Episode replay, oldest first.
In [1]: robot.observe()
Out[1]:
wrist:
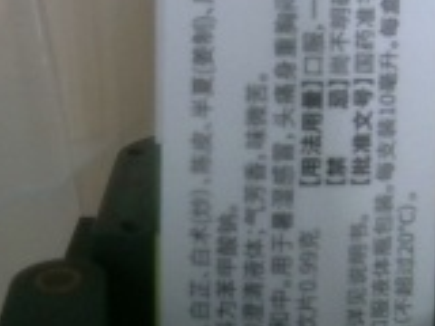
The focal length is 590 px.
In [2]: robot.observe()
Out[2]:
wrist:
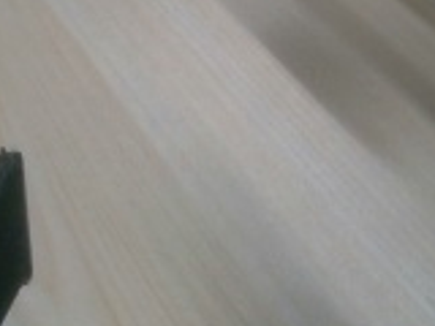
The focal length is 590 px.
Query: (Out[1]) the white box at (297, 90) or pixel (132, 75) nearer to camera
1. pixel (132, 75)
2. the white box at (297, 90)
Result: 2
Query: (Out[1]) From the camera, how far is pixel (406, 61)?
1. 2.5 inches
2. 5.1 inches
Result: 1
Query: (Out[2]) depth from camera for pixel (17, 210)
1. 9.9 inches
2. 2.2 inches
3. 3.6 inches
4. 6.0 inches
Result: 3
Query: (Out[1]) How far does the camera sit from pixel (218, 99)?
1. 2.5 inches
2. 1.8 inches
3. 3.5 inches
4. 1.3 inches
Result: 1
